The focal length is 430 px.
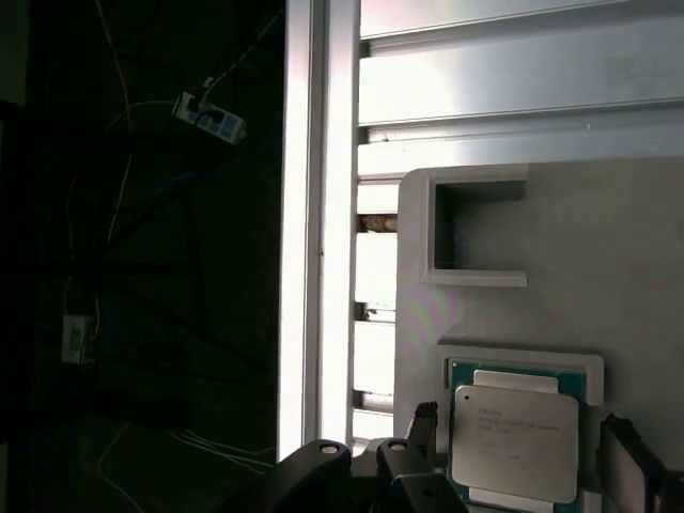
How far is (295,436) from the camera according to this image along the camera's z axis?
0.576 ft

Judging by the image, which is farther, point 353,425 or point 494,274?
point 353,425

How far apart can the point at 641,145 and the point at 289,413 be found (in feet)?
0.537

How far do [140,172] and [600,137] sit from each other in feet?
4.183

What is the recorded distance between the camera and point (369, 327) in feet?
0.578

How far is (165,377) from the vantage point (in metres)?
1.153

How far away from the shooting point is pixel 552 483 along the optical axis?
0.139 metres

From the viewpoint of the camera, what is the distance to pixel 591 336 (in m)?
0.141

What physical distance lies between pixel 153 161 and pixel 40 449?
102.9cm

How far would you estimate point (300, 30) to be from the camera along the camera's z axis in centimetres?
19.3

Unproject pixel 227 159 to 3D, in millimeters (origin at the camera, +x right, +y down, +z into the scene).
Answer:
(-289, -269, 1085)

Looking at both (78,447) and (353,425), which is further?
(78,447)

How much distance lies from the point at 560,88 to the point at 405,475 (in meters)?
0.141

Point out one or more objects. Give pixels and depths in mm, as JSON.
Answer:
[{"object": "cpu", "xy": [517, 445], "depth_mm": 139}]

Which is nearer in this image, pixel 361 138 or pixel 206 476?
pixel 361 138

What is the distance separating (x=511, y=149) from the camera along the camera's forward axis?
0.520 feet

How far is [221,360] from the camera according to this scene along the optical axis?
1.075m

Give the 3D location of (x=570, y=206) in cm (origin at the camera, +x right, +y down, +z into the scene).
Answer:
(8.0, -2.0, 14.6)
